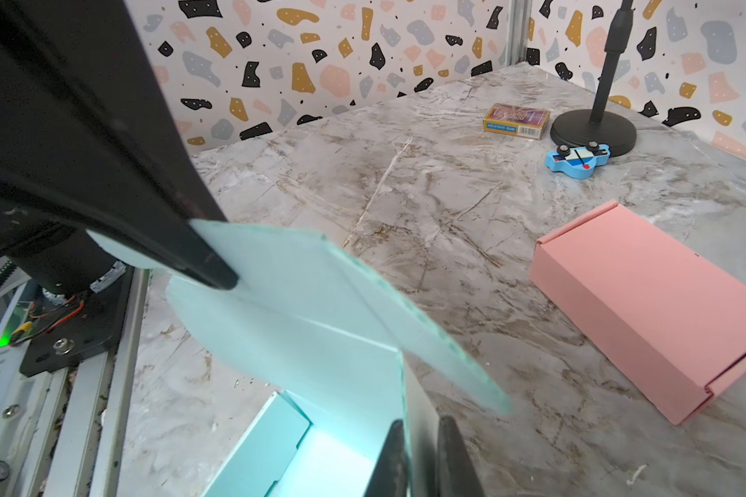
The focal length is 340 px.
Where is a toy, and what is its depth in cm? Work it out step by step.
Pixel: (575, 161)
Endpoints: (545, 161), (607, 161)
Apparent size = 607 - 545 = 62 px
Physical size ≈ 7.9 cm
Distance = focal length × physical size / apparent size = 340 × 7.9 / 62 = 43.3 cm
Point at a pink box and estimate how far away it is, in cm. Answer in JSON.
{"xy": [674, 321], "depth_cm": 24.2}
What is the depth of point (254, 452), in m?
0.21
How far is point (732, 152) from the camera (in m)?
0.48
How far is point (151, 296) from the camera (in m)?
0.35
